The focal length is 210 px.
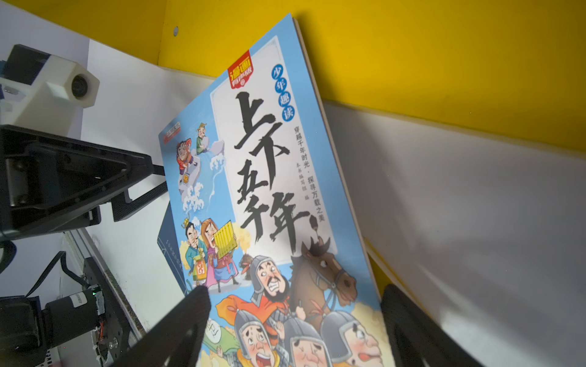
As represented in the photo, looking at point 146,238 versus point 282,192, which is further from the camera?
point 146,238

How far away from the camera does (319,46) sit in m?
0.137

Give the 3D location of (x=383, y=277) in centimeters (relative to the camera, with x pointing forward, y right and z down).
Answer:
(11.4, 5.1, 5.0)

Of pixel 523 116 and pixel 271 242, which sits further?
pixel 271 242

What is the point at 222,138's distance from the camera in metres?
0.158

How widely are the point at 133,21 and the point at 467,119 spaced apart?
1.029ft

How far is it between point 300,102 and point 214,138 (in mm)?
80

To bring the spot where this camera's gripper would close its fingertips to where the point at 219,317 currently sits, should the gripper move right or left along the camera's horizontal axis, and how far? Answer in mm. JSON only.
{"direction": "left", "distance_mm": 58}

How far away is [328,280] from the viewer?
11.2 cm

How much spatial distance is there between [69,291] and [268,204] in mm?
672

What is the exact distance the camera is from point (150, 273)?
0.926 feet

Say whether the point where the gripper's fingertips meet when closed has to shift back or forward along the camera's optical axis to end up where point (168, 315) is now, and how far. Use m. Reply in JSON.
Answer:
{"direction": "back", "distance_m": 0.020}

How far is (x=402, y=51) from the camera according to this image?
111 mm

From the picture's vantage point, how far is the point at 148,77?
0.278 metres

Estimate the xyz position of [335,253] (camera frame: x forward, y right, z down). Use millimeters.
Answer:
(110, 23, 36)

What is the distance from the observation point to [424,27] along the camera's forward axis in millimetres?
106

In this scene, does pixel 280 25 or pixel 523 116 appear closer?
pixel 523 116

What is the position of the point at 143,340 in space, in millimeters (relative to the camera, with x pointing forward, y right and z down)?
(65, -47, 47)

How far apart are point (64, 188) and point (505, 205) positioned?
0.909ft

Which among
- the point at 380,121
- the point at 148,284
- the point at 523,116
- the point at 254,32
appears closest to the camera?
the point at 523,116

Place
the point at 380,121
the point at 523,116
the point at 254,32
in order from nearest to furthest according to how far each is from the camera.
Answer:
the point at 523,116 < the point at 380,121 < the point at 254,32

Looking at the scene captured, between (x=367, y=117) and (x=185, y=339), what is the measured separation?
0.136m

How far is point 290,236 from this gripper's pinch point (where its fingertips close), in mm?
35

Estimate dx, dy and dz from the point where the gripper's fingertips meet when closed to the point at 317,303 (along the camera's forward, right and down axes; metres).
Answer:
(0.021, 0.013, 0.014)

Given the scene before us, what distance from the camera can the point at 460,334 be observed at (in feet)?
0.339

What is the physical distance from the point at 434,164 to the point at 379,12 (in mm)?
85

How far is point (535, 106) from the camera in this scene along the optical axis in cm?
8.6
